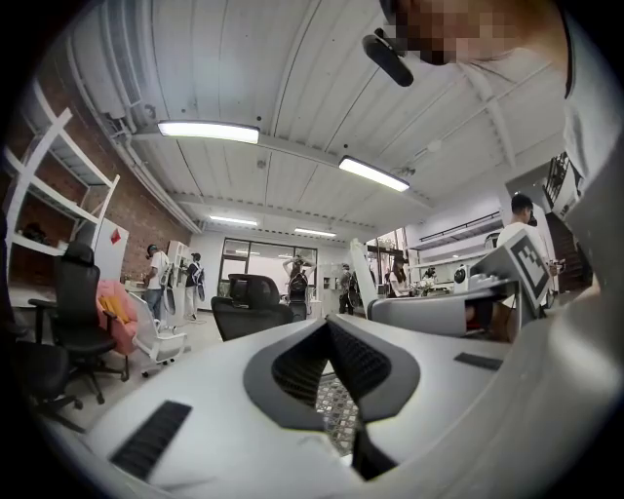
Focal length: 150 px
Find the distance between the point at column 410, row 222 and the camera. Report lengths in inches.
145.8 in

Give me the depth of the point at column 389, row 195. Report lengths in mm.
2598 mm

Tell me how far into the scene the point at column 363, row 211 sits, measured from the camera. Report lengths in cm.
327.8 cm

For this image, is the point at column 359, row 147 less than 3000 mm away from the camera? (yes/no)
yes

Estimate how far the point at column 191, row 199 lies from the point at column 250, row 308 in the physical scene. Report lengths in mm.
3268 mm

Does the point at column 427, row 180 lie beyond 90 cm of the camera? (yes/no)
yes

